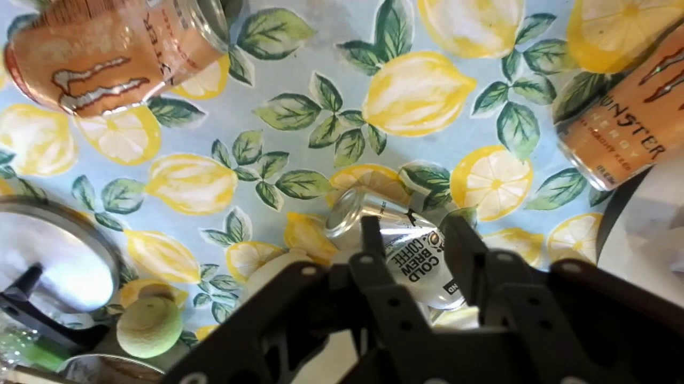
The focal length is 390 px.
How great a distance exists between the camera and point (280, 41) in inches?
11.49

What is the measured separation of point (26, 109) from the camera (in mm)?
334

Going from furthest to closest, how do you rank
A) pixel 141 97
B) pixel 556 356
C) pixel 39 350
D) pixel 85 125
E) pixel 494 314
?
pixel 39 350, pixel 85 125, pixel 141 97, pixel 494 314, pixel 556 356

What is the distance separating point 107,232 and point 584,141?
451mm

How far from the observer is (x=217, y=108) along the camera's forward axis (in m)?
0.326

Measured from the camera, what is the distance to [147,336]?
0.429 metres

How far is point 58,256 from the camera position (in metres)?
0.408

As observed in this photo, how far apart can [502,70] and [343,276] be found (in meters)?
0.239

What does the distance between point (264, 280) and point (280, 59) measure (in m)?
0.216

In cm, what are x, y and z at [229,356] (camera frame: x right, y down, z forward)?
(-2.5, 3.6, 8.6)

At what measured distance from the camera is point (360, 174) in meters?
0.355

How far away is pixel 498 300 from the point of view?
0.351 feet

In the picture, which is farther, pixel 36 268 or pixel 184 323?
pixel 184 323

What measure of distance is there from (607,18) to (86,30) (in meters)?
0.356

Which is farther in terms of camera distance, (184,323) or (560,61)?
(184,323)

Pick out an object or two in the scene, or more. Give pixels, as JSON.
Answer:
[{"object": "silver cold brew coffee can", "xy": [411, 255]}]

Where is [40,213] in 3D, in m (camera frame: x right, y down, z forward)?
(-0.299, 0.018, 0.385)

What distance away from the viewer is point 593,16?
271 mm
